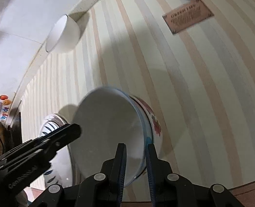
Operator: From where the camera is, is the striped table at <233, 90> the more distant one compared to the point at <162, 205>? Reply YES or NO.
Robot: YES.
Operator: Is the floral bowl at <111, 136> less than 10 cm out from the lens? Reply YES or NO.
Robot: NO.
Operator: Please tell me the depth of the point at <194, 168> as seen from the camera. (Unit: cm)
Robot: Around 15.7 cm.
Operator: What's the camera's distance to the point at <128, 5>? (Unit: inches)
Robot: Around 10.4 in.
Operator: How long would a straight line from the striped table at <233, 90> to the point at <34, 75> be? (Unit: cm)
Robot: Around 66.6 cm.
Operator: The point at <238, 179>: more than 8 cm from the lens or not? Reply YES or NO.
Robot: YES.
